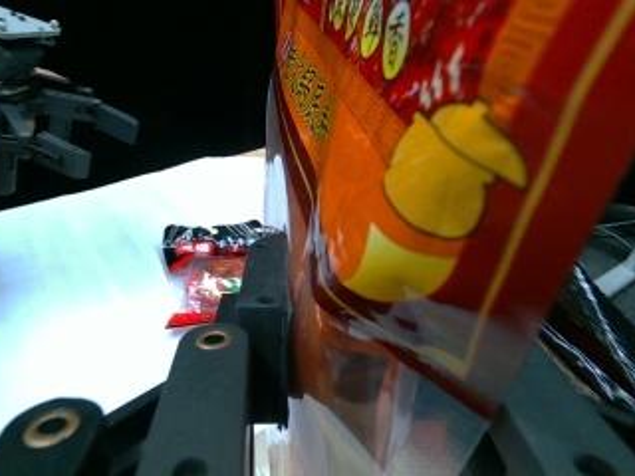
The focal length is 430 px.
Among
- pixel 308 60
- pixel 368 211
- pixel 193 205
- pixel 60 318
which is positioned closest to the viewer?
pixel 368 211

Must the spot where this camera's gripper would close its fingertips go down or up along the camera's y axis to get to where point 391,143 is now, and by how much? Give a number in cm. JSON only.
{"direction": "up", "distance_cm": 1.9}

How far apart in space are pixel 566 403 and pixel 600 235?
2037 millimetres

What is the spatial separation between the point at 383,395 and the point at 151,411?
0.124 ft

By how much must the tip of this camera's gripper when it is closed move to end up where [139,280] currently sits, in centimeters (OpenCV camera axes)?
(-19.2, 3.9, 33.8)

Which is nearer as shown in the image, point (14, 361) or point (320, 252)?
point (320, 252)

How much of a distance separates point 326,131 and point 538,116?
5.4 centimetres

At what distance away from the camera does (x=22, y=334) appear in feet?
1.25

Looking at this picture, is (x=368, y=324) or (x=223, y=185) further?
(x=223, y=185)

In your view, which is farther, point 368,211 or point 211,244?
point 211,244

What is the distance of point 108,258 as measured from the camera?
47.6 cm

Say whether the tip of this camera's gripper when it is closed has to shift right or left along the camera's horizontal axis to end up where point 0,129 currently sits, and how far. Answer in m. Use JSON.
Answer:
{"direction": "left", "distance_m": 0.261}

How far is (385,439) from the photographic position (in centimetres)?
7.1

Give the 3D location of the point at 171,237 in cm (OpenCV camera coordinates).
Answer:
(-16.6, -0.1, 48.4)

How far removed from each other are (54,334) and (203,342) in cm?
39.0

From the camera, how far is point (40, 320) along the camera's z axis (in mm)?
398

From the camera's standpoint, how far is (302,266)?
0.287ft

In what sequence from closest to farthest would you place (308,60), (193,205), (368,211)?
(368,211), (308,60), (193,205)

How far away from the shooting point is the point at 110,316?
408 mm

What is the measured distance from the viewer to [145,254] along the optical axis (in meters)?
0.48

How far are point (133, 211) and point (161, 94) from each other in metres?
0.75

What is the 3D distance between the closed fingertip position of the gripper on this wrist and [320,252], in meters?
0.04

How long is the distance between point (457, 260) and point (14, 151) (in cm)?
39.7

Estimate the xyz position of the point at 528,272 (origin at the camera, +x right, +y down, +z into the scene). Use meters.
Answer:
(0.021, 0.003, 0.044)

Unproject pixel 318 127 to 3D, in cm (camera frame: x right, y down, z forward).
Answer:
(0.0, -2.4, 9.4)

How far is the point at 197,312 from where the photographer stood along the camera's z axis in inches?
15.64

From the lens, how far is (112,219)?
53.5 centimetres
